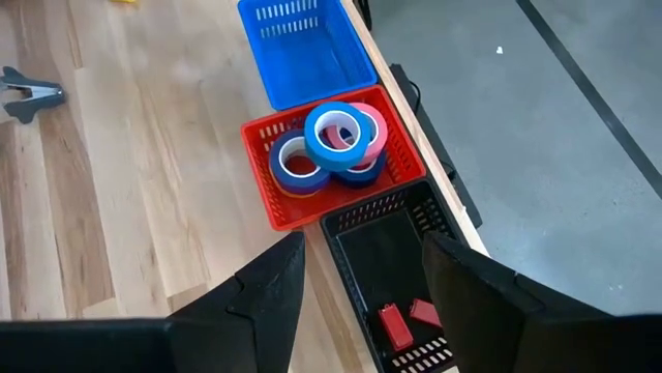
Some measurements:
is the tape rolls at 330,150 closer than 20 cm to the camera No
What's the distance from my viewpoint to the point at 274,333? ~7.0 cm
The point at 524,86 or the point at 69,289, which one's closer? The point at 69,289
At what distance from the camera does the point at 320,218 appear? ~29.8 cm
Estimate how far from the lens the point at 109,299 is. ~31.7 cm
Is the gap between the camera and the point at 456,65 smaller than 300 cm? Yes
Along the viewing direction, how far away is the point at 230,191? ~36.1 cm
